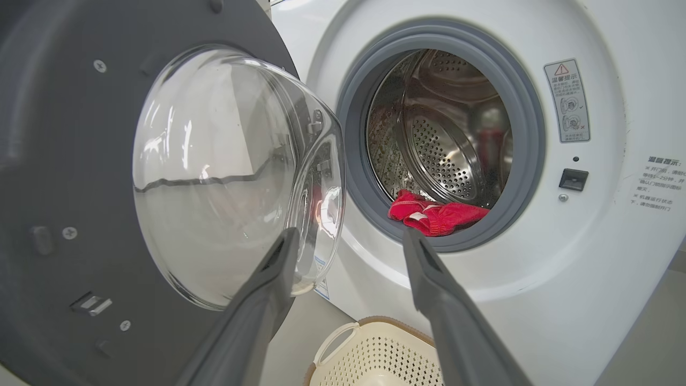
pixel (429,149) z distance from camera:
31.0 in
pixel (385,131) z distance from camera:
30.1 in
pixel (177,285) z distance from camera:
8.9 in
